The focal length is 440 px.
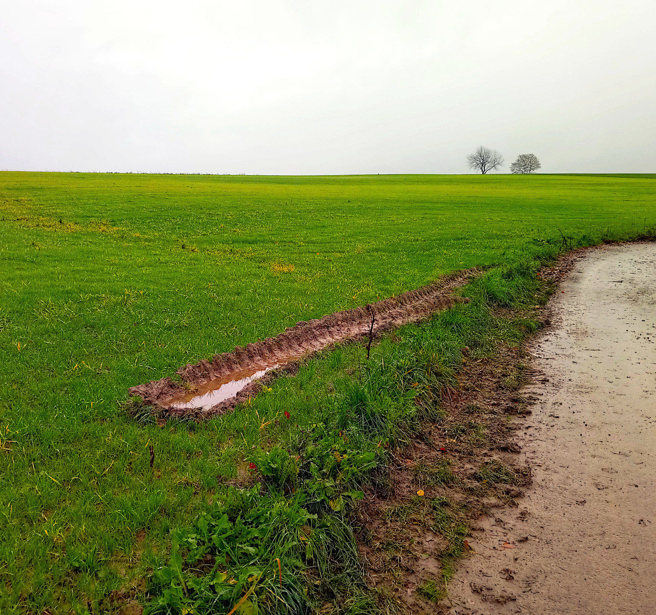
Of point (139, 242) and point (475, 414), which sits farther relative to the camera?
point (139, 242)

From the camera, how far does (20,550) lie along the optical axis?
3.79 m

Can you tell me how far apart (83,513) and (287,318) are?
6184mm

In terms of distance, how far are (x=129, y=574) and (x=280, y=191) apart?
145ft

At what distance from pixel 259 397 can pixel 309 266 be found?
30.7 feet

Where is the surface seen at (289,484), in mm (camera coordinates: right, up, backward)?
(-403, -1865, -4684)

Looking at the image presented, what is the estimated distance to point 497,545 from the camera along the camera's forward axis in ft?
14.1

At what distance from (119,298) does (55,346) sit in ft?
9.86

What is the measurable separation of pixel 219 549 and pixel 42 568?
56.1 inches

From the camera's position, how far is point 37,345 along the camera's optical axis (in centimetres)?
796

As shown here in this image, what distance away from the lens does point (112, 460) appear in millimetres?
5016

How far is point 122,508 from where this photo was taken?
4281 millimetres

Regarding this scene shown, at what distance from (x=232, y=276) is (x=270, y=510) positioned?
10.1 m

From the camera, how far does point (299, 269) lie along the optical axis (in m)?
15.0

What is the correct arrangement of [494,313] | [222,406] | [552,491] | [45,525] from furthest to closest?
1. [494,313]
2. [222,406]
3. [552,491]
4. [45,525]

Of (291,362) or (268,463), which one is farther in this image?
(291,362)

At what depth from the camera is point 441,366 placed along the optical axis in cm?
770

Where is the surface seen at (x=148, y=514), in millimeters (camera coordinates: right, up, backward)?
(-1712, -1971, -4227)

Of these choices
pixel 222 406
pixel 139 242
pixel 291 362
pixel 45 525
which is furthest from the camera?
pixel 139 242

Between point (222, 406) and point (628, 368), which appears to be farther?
point (628, 368)

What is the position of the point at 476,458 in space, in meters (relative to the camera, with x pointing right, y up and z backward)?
(1.90, -1.93, -5.67)

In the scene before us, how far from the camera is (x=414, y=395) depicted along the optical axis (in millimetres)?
6609

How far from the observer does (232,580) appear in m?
3.42
